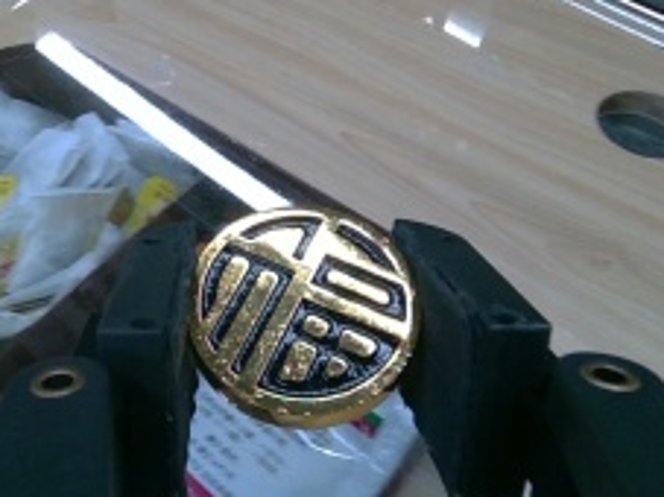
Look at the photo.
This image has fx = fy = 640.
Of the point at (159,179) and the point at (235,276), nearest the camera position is the point at (235,276).
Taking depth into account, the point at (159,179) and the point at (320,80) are 137 millimetres apart.
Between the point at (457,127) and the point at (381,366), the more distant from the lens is the point at (457,127).
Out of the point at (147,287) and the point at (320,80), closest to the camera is the point at (147,287).
